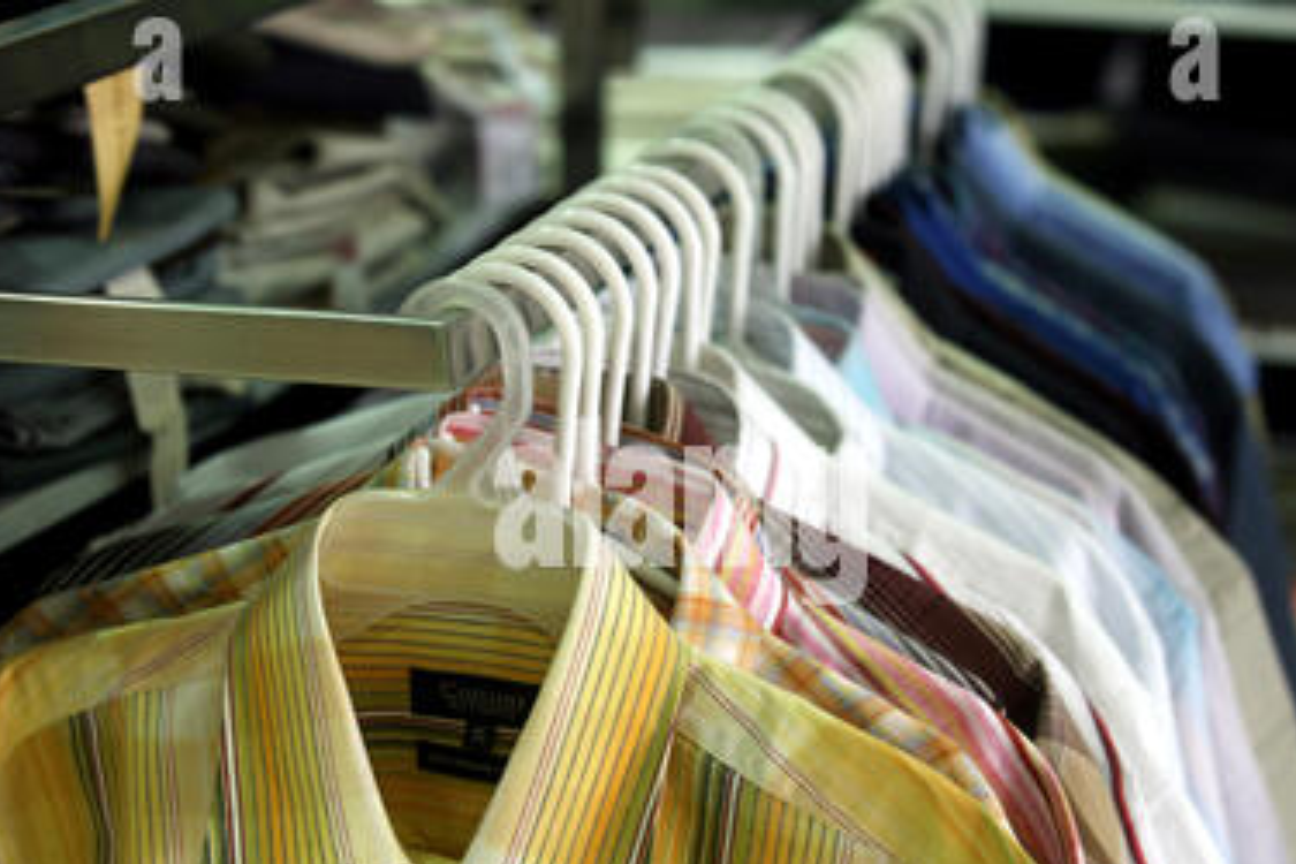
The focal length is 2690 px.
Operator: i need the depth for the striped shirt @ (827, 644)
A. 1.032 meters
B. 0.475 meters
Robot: A. 1.032 meters
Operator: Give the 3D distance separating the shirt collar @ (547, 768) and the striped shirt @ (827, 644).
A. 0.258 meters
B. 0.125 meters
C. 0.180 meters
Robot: B. 0.125 meters
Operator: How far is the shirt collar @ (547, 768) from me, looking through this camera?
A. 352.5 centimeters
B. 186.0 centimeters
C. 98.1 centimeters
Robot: C. 98.1 centimeters
